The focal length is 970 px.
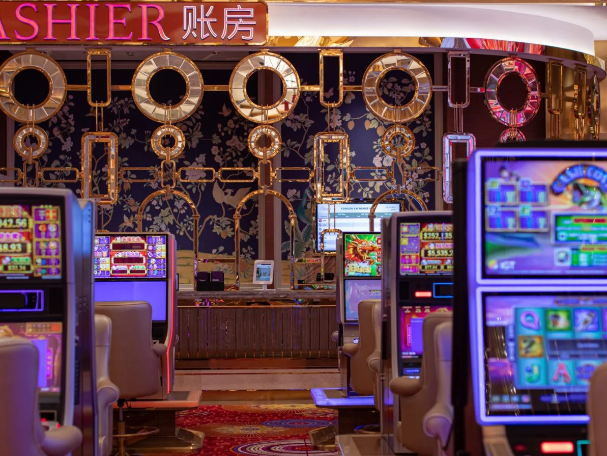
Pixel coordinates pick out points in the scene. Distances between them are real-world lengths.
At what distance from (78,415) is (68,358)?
274mm

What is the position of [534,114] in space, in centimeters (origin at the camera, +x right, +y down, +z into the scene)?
(210, -103, 882)

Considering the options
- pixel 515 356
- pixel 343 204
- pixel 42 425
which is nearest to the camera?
pixel 515 356

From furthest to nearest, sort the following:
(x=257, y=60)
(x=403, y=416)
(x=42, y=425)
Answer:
1. (x=257, y=60)
2. (x=403, y=416)
3. (x=42, y=425)

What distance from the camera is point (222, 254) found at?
11179 mm

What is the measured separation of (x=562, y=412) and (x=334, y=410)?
530 cm

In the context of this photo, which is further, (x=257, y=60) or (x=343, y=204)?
(x=343, y=204)

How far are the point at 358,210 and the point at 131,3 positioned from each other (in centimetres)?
329

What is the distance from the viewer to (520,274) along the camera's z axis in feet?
8.38

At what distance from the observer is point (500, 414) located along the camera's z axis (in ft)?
8.13

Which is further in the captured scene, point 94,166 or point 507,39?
point 94,166

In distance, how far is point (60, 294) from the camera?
3.67 meters

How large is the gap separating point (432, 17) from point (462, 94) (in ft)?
2.47

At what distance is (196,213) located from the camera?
8978mm

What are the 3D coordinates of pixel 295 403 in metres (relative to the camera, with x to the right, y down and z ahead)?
(-0.07, 1.46, 8.09)

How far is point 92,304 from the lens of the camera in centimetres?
400

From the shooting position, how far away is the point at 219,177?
9027 mm

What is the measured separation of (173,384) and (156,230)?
367cm

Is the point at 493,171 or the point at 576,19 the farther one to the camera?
the point at 576,19

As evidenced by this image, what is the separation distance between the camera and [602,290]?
8.53 feet

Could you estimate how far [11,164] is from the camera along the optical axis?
11224mm

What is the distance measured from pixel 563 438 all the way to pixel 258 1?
20.9ft

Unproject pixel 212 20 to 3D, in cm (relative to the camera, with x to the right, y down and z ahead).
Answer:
(-76, -176, 831)
